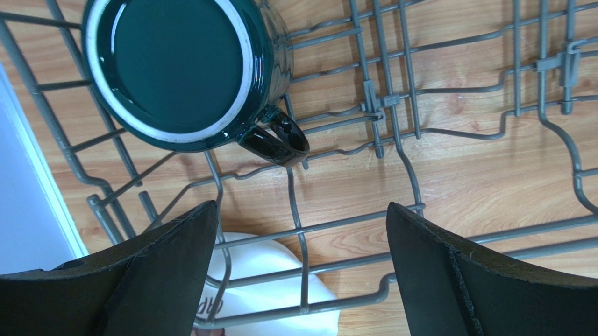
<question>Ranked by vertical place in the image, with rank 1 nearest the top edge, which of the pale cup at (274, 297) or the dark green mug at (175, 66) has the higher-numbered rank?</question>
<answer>the pale cup</answer>
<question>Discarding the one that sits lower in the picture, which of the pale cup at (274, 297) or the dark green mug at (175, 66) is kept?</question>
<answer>the dark green mug</answer>
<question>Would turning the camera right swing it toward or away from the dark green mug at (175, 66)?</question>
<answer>away from</answer>
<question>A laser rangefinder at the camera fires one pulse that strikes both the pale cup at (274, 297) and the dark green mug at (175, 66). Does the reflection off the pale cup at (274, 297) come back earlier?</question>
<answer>no</answer>
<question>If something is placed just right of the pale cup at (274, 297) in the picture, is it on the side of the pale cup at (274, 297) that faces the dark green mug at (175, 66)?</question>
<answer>no</answer>
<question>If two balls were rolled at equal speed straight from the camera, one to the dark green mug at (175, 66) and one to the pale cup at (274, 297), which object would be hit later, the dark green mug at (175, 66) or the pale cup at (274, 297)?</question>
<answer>the pale cup</answer>
